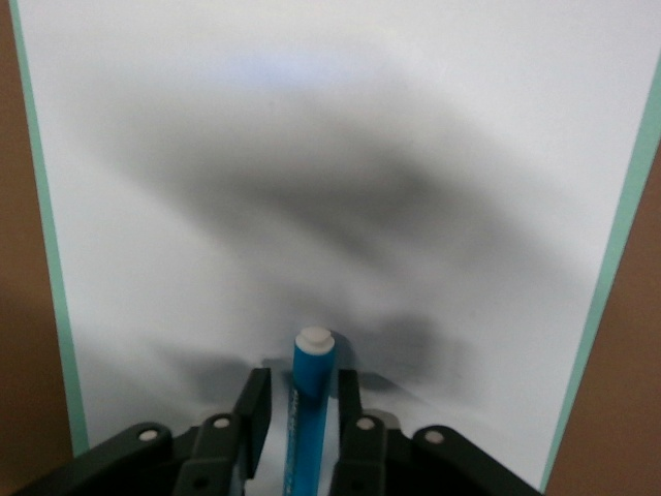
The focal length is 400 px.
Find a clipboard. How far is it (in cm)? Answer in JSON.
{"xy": [341, 155], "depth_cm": 14.2}
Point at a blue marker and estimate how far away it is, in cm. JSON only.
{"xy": [308, 408], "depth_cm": 15.9}
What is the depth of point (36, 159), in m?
0.151
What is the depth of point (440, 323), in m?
0.158
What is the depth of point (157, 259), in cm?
15.8
